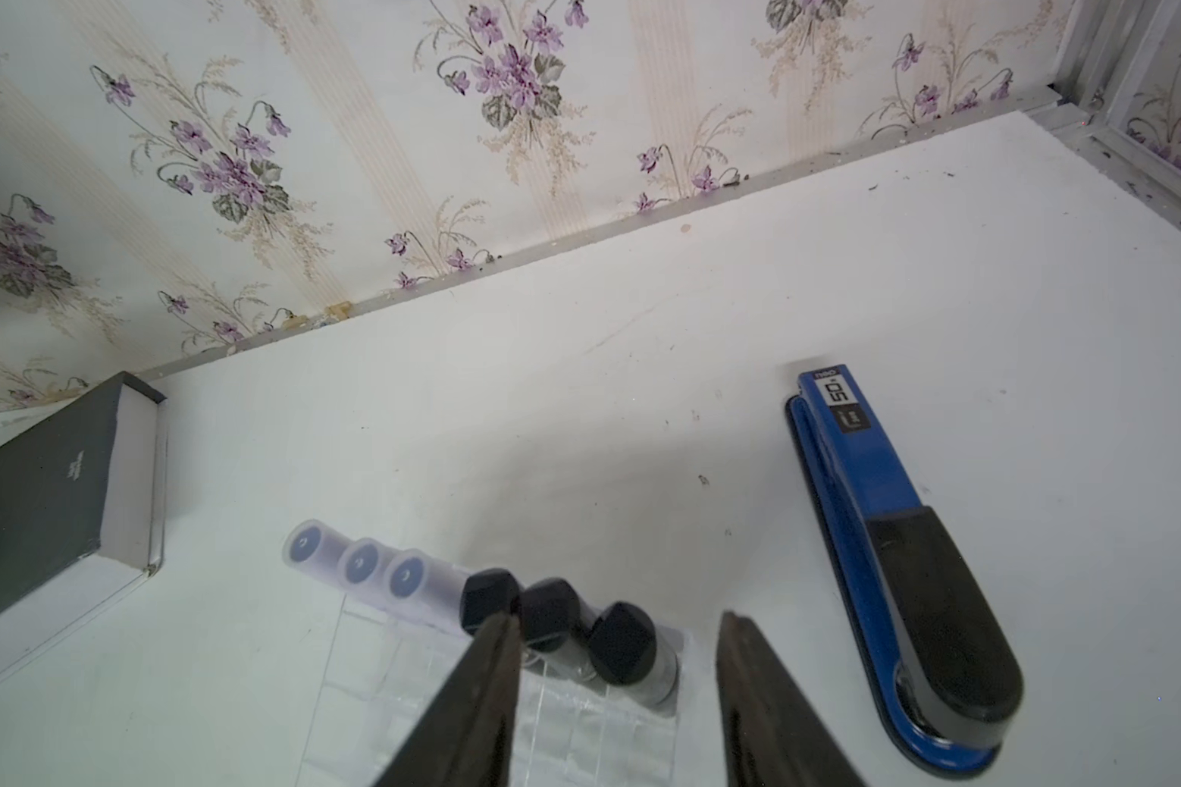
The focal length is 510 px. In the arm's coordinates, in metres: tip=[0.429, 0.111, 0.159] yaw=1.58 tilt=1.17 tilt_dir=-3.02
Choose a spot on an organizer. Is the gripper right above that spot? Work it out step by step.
Organizer: pixel (586, 752)
Going straight down, the gripper lands at: (707, 733)
Offset right in the picture ≈ -0.053 m
Offset up in the picture ≈ -0.007 m
Picture right, in the arm's axes = (cos(yaw), sin(yaw)) = (cos(1.58), sin(1.58)) = (-0.009, 1.000)
Picture up, in the arm's axes = (-sin(yaw), cos(yaw)) = (-1.000, -0.009)
Move = offset right × picture right + offset up × picture up = -0.053 × (-0.009, 1.000) + (-0.007) × (-1.000, -0.009) = (0.007, -0.053) m
New position = tip + move = (0.429, 0.111) + (0.007, -0.053) = (0.436, 0.058) m
Length of the move = √(0.007² + (-0.053)²) = 0.053 m
Lined up (within 0.02 m)? 0.053 ≥ 0.02, so no
